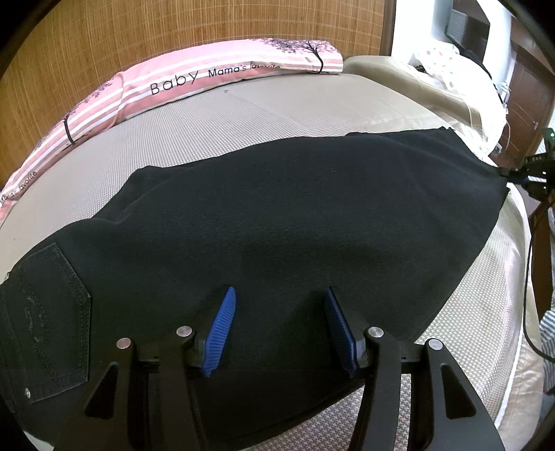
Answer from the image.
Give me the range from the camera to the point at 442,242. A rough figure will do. 144 millimetres.
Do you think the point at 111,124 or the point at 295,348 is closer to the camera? The point at 295,348.
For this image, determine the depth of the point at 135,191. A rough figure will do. 155 millimetres.
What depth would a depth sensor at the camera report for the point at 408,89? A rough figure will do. 492 millimetres.
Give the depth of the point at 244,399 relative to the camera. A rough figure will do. 87 millimetres.
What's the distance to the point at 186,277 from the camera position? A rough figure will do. 119 millimetres.
